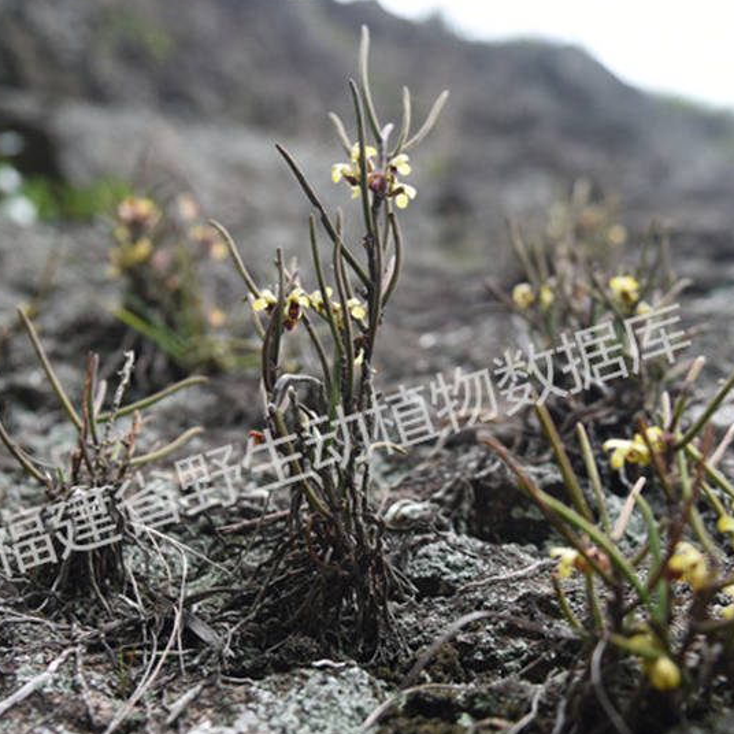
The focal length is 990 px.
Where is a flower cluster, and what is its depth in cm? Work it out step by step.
Position in the image: (311, 301)
Edges: (251, 300), (367, 310)
Apparent size = sqrt((367 - 251)**2 + (310 - 300)**2) = 116 px
Physical size ~ 3.9 cm
Distance from the camera = focal length * physical size / apparent size = 990 * 3.9 / 116 = 33.3 cm
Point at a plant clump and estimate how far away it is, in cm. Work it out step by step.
Position in the image: (332, 388)
Edges: (318, 636), (363, 33)
Apparent size = sqrt((363 - 318)**2 + (636 - 33)**2) = 605 px
Physical size ~ 20.7 cm
Distance from the camera = focal length * physical size / apparent size = 990 * 20.7 / 605 = 33.9 cm
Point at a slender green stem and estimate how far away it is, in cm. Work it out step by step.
Position in the image: (51, 371)
Edges: (18, 308), (81, 430)
Apparent size = sqrt((81 - 18)**2 + (430 - 308)**2) = 137 px
Physical size ~ 5.1 cm
Distance from the camera = focal length * physical size / apparent size = 990 * 5.1 / 137 = 36.9 cm
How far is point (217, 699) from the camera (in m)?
0.329
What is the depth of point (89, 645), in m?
0.353
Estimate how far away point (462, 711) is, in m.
0.318
